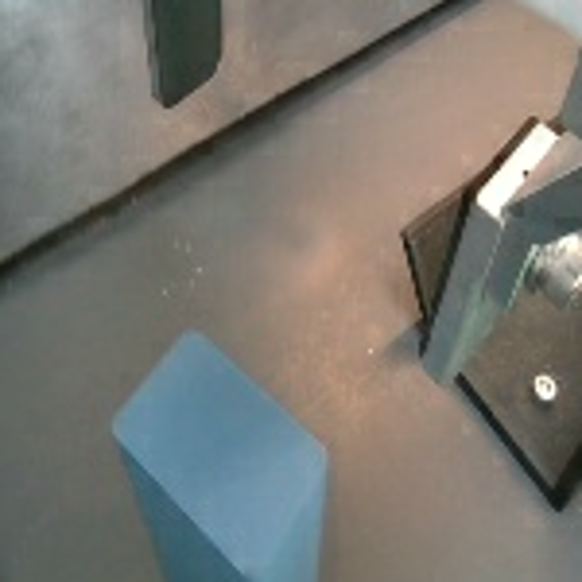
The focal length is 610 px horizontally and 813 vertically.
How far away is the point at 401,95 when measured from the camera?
1.258 feet

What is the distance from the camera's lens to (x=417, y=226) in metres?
0.280

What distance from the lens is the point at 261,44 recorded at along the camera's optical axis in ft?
1.183

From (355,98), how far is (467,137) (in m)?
0.070

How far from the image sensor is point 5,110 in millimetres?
304

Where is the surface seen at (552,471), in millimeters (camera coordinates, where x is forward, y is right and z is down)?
(256, 109, 57)

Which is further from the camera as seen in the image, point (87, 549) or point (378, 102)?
point (378, 102)

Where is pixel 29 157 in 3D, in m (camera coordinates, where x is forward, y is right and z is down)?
(0.309, -0.136, -0.052)

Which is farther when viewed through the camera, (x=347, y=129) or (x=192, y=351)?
(x=347, y=129)

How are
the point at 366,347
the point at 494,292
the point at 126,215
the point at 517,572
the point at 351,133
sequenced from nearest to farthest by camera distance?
the point at 494,292
the point at 517,572
the point at 366,347
the point at 126,215
the point at 351,133

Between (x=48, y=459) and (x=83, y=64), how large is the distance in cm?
15.7

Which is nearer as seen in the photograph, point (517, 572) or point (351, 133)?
point (517, 572)

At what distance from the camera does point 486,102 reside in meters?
0.380

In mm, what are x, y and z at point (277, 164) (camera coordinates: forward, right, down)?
(353, -8, -54)

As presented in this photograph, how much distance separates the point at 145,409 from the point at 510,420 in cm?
17.3

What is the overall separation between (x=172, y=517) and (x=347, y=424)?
0.128 meters

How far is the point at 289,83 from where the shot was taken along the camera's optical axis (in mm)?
368

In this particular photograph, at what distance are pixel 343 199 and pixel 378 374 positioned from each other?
0.286ft

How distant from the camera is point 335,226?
0.330m

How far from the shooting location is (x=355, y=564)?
0.796 ft

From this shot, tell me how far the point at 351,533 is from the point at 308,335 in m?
0.077

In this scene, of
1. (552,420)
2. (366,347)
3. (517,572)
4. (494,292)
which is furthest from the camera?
(366,347)

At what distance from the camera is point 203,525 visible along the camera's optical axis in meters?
0.145
